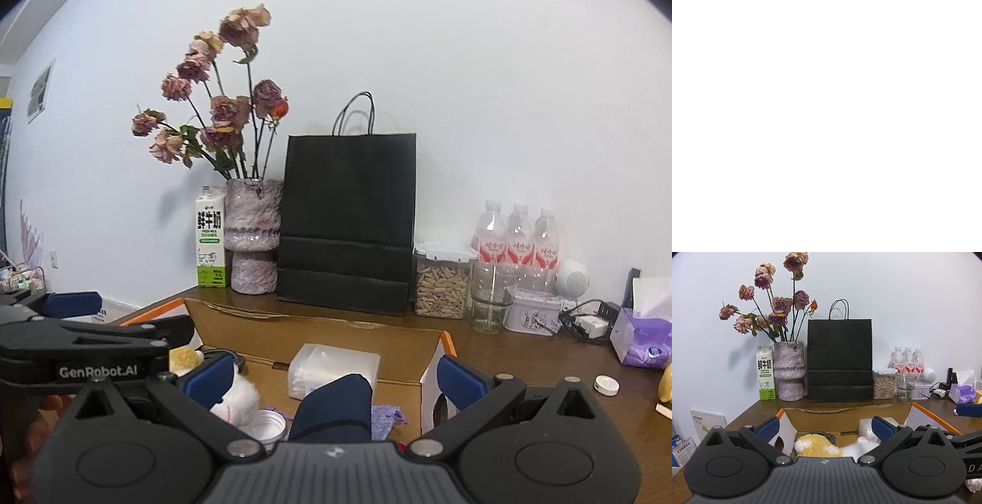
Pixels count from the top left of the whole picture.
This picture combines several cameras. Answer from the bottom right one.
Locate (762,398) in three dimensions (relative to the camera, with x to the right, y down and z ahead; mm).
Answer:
(-281, 73, 594)

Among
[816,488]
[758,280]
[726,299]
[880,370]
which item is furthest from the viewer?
[726,299]

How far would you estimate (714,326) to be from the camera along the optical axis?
631 millimetres

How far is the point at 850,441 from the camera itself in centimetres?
30.4

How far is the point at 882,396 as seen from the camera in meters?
0.58

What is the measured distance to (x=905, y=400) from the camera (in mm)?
539

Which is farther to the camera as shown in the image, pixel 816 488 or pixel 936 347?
pixel 936 347

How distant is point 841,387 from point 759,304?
581 millimetres

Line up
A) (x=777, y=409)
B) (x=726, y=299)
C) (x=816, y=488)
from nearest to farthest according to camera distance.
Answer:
(x=816, y=488)
(x=777, y=409)
(x=726, y=299)

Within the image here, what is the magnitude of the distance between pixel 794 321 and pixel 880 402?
0.46 meters

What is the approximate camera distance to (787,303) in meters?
0.43

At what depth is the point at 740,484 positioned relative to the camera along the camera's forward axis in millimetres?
37

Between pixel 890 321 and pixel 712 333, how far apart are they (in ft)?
3.30

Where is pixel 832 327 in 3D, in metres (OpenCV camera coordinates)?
(0.023, -0.211, 0.532)

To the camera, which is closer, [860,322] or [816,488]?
[816,488]

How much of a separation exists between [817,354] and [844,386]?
16.3cm

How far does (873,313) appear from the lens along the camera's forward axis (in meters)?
0.61

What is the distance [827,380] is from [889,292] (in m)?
0.54

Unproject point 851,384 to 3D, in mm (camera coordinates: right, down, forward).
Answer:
(98, 12, 561)

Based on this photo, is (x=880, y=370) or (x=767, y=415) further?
(x=880, y=370)

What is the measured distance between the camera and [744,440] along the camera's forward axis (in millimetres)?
77

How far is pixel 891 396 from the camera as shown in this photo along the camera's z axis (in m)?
0.58

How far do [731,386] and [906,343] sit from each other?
38.10 inches
